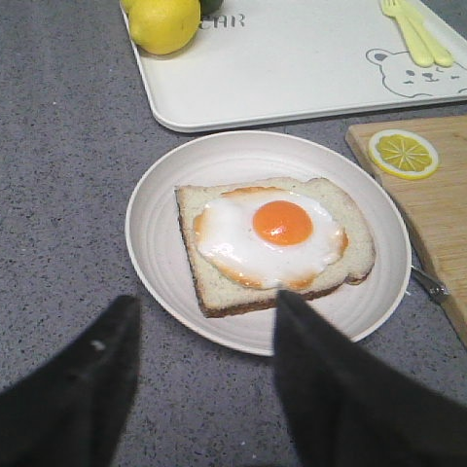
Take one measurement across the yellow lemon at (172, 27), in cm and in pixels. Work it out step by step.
Physical size ≈ 7.1 cm
Endpoints: (129, 27), (197, 27)
Size in pixels = 197 - 129 = 68 px
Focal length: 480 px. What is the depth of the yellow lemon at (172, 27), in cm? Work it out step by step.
Distance = focal length × physical size / size in pixels = 480 × 7.1 / 68 = 50.1 cm
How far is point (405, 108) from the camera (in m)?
0.483
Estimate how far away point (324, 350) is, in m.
0.087
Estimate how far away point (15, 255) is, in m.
0.335
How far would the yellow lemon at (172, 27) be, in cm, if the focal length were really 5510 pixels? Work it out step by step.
Distance = focal length × physical size / size in pixels = 5510 × 7.1 / 68 = 575.3 cm
